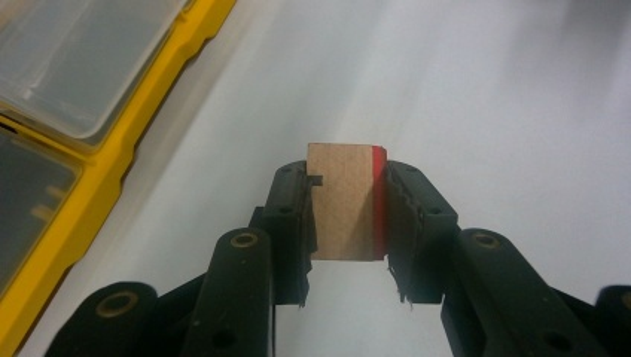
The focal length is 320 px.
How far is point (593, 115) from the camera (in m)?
0.23
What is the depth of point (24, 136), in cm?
16.4
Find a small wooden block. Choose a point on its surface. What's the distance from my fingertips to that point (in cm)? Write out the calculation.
Where the fingertips would meet: at (343, 200), depth ≈ 11.4 cm
Small wooden block: at (348, 165), depth ≈ 9.0 cm
Forward = object depth - fingertip depth = 9.0 - 11.4 = -2.4 cm
Right of the fingertips ≈ 0.0 cm
Down from the fingertips ≈ -1.1 cm
Distance = √(forward² + right² + down²) = √((-2.4)² + 0.0² + (-1.1)²) = 2.6 cm
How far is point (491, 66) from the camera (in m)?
0.24
